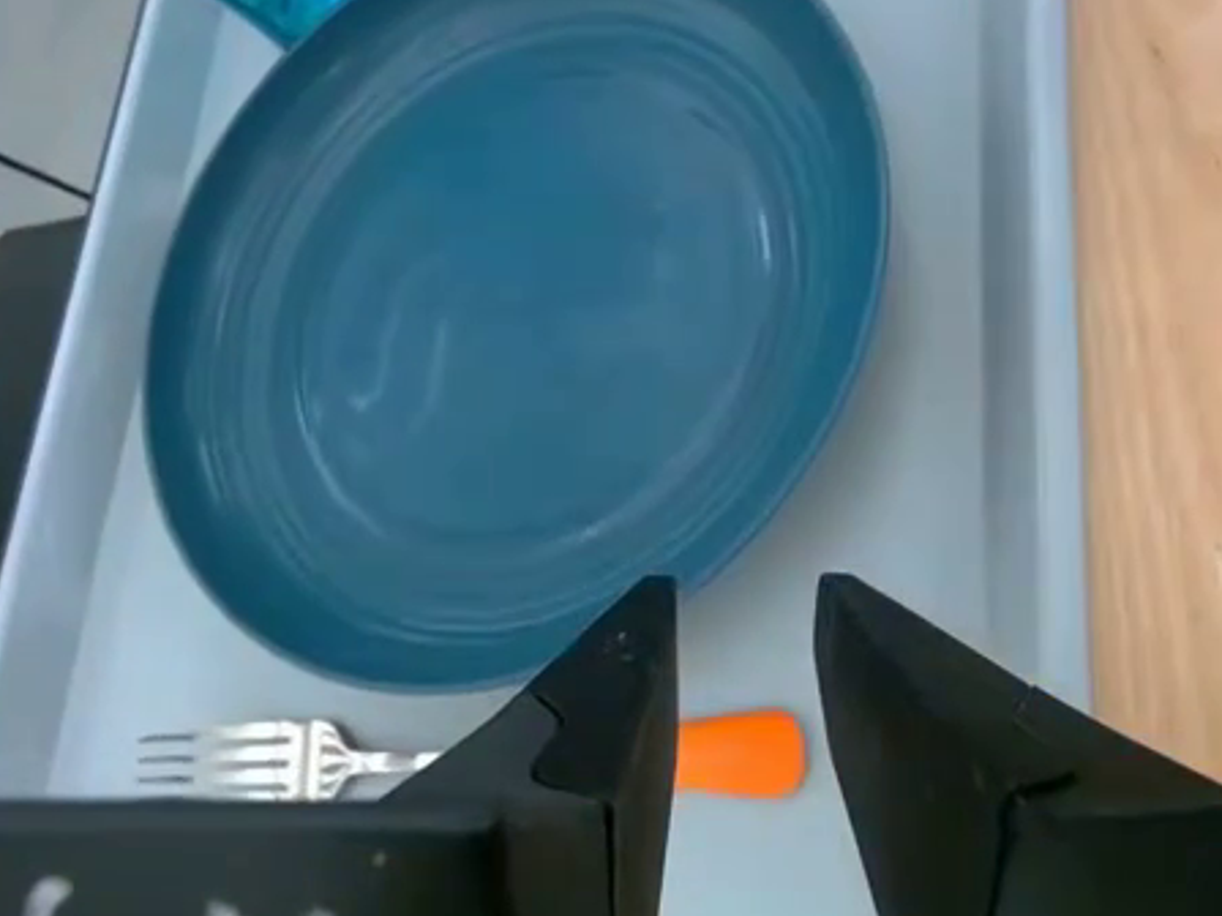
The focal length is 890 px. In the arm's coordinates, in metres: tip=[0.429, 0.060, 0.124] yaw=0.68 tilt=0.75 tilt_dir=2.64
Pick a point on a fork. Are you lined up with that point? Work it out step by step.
Fork: at (334, 764)
Spot straight below the gripper: (879, 706)
Gap right in the picture ≈ -0.162 m
Gap up in the picture ≈ -0.013 m
Picture right, in the arm's axes = (cos(yaw), sin(yaw)) = (cos(0.68), sin(0.68)) = (0.778, 0.629)
Picture up, in the arm's axes = (-sin(yaw), cos(yaw)) = (-0.629, 0.778)
Move = gap right × picture right + gap up × picture up = -0.162 × (0.778, 0.629) + (-0.013) × (-0.629, 0.778) = (-0.118, -0.112) m
Goal = tip + move = (0.429, 0.060) + (-0.118, -0.112) = (0.311, -0.052) m
Length of the move = √((-0.118)² + (-0.112)²) = 0.163 m
Lined up (within 0.02 m)? 0.163 ≥ 0.02, so no
